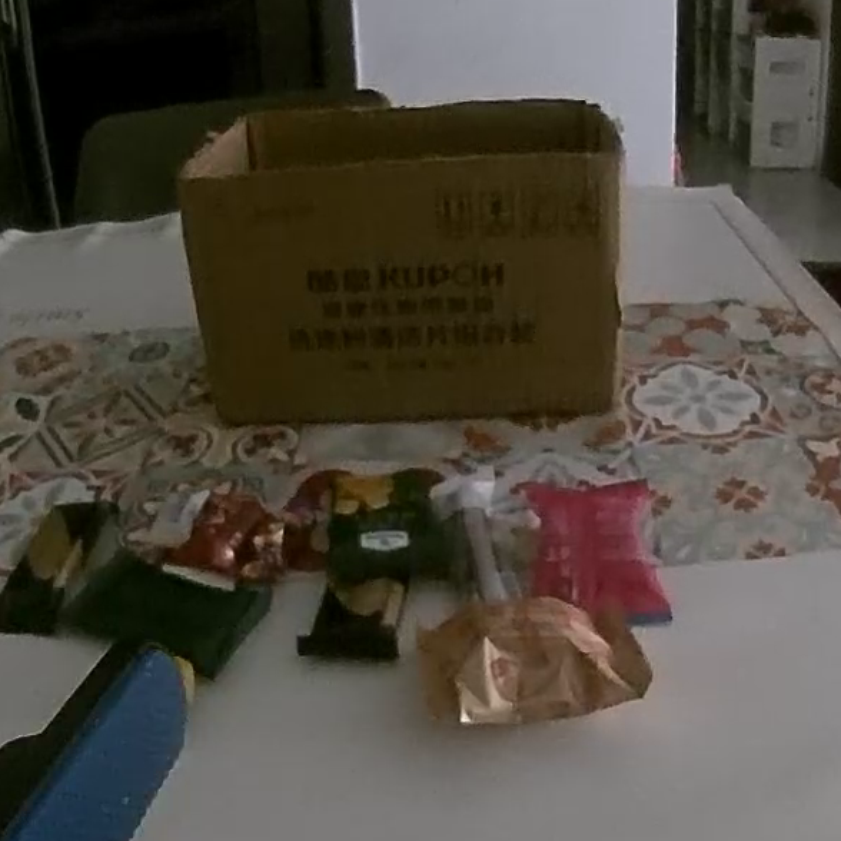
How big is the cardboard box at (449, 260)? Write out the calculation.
True span: about 22.5 cm
Edges: (191, 268), (618, 255)
Span in pixels = sqrt((618 - 191)^2 + (268 - 255)^2) = 427 px
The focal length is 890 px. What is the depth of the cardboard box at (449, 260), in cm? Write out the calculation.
Depth = focal length * true span / span in pixels = 890 * 22.5 / 427 = 46.9 cm
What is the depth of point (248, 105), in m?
0.90
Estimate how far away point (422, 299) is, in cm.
45.4
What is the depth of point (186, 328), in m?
0.61
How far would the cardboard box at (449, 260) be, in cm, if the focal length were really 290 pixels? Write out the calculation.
Depth = focal length * true span / span in pixels = 290 * 22.5 / 427 = 15.3 cm
